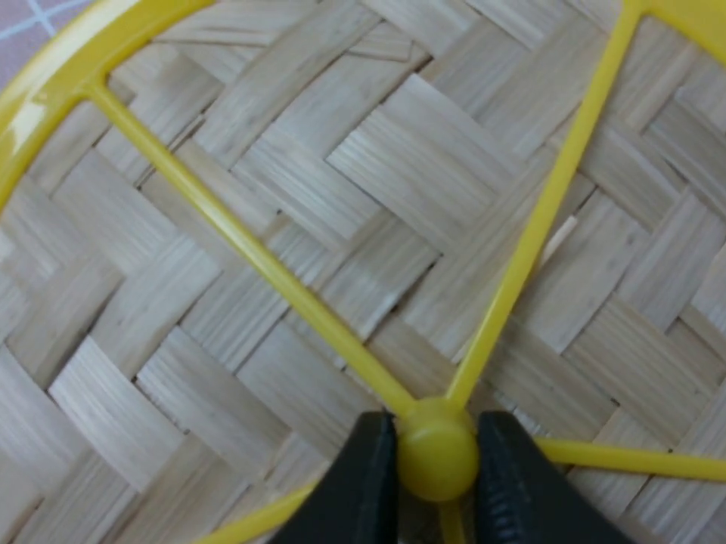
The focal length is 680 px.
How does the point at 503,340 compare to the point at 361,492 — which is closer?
the point at 361,492

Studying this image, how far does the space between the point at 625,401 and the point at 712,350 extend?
0.81 inches

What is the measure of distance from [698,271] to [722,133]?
31 mm

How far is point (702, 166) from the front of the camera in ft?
0.458

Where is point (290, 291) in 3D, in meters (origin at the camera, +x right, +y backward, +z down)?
(-0.014, -0.134, 0.004)

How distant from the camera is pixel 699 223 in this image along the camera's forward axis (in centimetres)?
13.7

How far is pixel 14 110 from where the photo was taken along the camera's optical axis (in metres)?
0.144

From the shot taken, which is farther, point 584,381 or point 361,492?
point 584,381

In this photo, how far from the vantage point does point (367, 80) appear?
14.3 centimetres

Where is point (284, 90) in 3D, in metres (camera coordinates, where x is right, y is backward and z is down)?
(-0.016, -0.143, -0.037)

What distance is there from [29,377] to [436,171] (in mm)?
89

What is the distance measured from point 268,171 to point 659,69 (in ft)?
0.279

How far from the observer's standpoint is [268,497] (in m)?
0.124

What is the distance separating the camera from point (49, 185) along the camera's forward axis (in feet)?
0.470

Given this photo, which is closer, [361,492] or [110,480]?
[361,492]

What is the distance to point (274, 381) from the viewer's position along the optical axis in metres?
0.133

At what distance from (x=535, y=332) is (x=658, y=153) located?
0.046 meters

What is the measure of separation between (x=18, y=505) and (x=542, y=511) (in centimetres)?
10.0

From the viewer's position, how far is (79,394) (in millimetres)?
136

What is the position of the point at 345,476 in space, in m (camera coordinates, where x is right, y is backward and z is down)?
(-0.002, -0.092, 0.027)

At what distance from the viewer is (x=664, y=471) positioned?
0.123 meters
